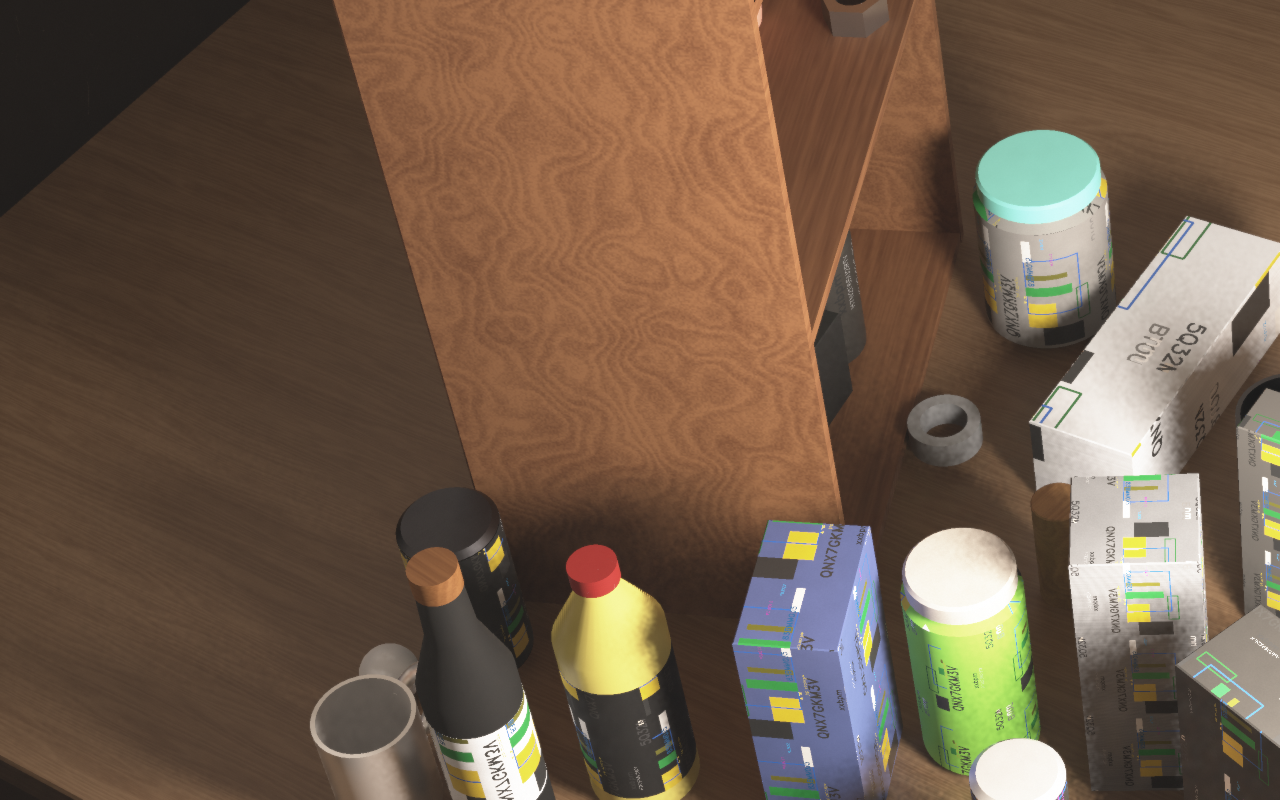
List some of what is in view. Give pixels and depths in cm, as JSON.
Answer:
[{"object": "cylinder", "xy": [1052, 542], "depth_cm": 189.4}]

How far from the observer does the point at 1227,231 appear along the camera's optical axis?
205.7cm

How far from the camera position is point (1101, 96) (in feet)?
7.516

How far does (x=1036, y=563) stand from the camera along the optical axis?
1.967m

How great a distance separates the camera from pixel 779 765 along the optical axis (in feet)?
5.862

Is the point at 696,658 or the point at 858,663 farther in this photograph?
the point at 696,658

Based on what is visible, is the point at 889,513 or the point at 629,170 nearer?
the point at 629,170

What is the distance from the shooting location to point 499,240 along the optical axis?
1785 mm

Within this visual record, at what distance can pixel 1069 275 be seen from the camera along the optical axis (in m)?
2.055

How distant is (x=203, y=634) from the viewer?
2045 mm

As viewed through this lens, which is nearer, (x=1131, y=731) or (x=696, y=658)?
(x=1131, y=731)

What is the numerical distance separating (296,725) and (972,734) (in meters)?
0.446

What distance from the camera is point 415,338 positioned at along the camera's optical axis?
7.294 ft

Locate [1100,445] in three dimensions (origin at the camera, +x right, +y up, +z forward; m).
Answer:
(0.290, -0.029, 1.935)

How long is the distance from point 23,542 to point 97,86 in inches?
18.43

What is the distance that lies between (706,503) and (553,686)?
0.163 m

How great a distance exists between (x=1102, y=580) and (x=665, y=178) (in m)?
0.330

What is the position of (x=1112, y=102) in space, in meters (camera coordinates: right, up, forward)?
(0.351, 0.221, 2.284)
